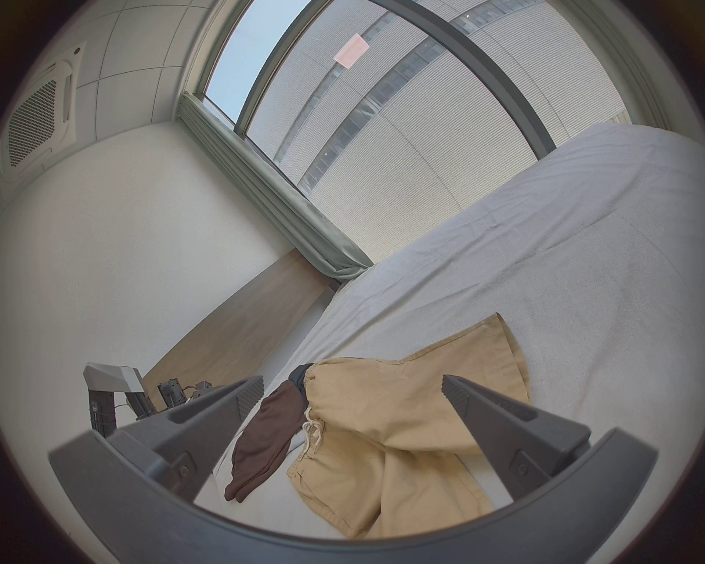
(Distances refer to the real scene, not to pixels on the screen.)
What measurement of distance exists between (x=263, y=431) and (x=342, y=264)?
112.1cm

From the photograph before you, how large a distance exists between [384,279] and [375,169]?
69.8cm

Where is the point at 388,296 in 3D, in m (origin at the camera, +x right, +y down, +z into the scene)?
(0.136, 0.053, 0.722)

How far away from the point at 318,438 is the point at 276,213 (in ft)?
4.48

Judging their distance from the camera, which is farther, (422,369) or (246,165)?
(246,165)

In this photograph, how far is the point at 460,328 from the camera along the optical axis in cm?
34.2

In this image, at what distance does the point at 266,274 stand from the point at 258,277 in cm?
6.4

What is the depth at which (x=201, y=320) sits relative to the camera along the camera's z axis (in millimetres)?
856

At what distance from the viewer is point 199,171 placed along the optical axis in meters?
1.19

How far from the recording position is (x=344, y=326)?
2.644 ft

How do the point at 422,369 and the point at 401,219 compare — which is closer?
the point at 422,369

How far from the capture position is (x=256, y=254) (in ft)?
4.11

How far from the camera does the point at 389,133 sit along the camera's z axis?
918 millimetres

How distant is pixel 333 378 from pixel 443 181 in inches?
44.28

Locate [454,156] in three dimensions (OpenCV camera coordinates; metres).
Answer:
(0.558, -0.692, 0.859)

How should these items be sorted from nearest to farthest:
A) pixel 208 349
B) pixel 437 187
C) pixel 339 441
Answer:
pixel 339 441, pixel 208 349, pixel 437 187

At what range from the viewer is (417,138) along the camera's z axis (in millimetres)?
879

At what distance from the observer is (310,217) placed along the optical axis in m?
1.27

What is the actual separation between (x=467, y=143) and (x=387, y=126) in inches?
17.97

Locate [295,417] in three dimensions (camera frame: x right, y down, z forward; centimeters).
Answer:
(-16.1, 37.2, 44.6)

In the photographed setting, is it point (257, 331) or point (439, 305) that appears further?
point (257, 331)

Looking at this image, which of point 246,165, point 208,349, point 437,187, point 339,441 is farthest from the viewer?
point 246,165

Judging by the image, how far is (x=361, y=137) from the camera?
0.98 metres
